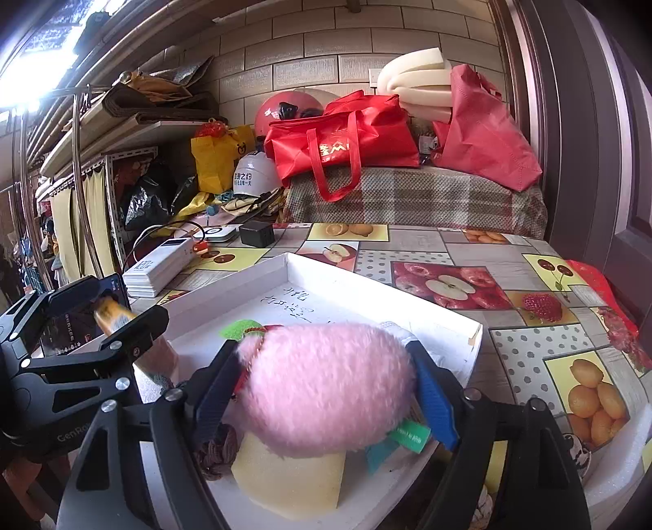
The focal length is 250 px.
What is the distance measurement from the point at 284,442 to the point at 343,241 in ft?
1.340

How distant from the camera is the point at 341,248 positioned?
1.437ft

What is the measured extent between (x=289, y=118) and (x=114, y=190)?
2.489 feet

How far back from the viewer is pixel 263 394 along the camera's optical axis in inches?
3.29

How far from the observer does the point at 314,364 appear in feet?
0.291

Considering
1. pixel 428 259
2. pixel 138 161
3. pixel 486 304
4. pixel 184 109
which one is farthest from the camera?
pixel 138 161

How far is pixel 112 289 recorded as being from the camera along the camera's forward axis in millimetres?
225

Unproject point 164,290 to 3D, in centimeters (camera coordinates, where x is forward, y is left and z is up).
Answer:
(33.7, 24.8, -2.1)

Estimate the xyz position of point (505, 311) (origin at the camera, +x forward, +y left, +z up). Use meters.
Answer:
(0.246, -0.223, -0.042)

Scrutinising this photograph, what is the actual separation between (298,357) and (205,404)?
0.127 feet

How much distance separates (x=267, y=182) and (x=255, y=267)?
56.7 centimetres

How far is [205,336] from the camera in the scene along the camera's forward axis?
0.239 metres

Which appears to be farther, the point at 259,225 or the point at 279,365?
the point at 259,225

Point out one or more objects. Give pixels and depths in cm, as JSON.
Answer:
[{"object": "yellow sponge", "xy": [285, 477], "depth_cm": 10.0}, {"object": "fluffy pink plush", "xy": [326, 383], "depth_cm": 8.4}]

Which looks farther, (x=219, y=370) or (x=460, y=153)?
(x=460, y=153)

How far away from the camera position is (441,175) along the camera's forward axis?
1.772 ft

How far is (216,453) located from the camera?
0.108m

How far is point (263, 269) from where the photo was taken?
0.998ft
